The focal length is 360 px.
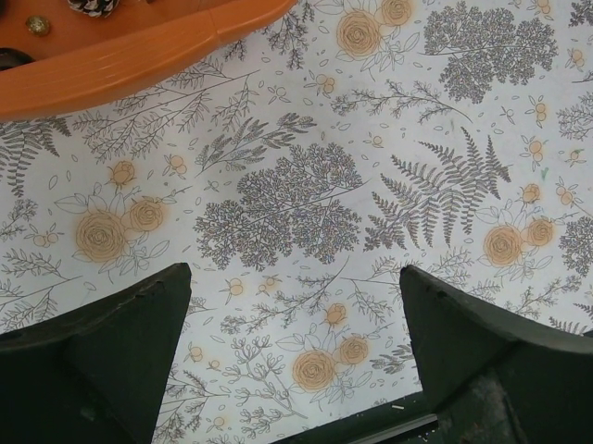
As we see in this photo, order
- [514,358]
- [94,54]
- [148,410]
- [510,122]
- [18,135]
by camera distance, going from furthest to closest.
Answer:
[510,122], [18,135], [94,54], [148,410], [514,358]

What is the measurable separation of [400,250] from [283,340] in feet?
0.442

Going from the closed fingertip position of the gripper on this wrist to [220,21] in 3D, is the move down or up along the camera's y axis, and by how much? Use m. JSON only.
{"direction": "up", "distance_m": 0.131}

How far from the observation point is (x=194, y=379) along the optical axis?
31.9 centimetres

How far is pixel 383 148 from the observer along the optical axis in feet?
1.059

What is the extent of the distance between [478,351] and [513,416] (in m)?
0.016

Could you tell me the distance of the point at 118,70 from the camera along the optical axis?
19.0cm

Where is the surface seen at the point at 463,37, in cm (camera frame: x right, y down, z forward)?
(15.0, -17.1, 32.4)

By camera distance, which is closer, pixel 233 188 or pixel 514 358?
pixel 514 358

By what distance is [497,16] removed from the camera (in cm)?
32.6

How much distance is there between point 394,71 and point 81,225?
29.9 cm

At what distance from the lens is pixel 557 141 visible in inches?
13.50

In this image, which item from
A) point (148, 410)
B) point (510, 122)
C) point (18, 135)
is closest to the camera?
point (148, 410)

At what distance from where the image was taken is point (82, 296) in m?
0.302

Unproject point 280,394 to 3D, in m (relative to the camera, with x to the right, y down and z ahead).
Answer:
(-0.016, 0.155, 0.329)

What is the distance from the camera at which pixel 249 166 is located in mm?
310

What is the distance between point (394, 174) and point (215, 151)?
0.521ft

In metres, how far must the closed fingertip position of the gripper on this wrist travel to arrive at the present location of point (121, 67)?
0.144

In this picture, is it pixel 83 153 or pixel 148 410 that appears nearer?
pixel 148 410

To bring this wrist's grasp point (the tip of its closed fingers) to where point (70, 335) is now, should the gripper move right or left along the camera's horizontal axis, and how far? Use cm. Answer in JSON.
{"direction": "left", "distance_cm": 4.5}

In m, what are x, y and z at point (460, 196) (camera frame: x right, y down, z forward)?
(0.151, -0.027, 0.335)

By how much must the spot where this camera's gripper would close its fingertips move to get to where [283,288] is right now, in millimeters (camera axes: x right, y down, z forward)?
(-11, 37, 172)

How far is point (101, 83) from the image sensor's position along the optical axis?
190 millimetres

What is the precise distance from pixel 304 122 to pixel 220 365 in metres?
0.227

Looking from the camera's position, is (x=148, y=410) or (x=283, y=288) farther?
(x=283, y=288)

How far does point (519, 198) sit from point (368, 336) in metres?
0.195

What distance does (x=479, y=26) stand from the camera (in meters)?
0.325
